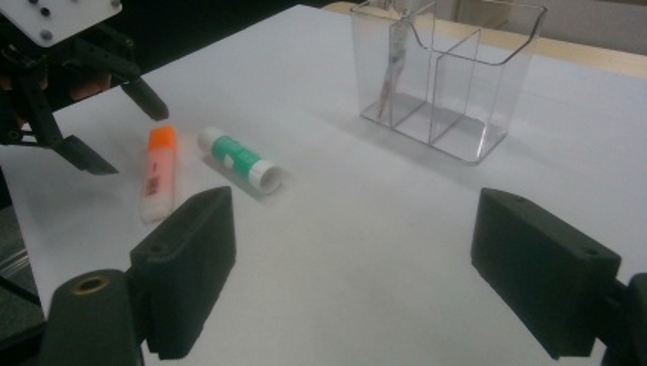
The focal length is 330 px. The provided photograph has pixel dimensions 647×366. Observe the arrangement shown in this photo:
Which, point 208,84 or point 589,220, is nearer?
point 589,220

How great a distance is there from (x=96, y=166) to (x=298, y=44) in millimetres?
324

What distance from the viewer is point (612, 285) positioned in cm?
6.4

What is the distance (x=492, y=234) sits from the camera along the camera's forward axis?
0.089 m

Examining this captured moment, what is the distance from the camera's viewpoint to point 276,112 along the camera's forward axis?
1.187 feet

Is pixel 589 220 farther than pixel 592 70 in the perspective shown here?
No

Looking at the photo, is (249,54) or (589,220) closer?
(589,220)

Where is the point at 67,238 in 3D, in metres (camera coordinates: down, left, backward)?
(0.046, 0.209, -0.269)

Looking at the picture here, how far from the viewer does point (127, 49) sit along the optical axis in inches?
11.01

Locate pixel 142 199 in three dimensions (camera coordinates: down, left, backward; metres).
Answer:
(0.013, 0.148, -0.271)

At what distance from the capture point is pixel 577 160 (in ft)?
0.837

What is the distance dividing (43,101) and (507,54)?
1.116ft

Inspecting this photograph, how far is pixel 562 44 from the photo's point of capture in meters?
0.426

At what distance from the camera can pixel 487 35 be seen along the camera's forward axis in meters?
0.253

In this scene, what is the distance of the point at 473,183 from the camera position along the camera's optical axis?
25.3 cm

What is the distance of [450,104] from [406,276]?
0.130 metres

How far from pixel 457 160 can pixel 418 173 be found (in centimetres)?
3.5

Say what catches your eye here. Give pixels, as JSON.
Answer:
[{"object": "clear organizer", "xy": [449, 78]}]
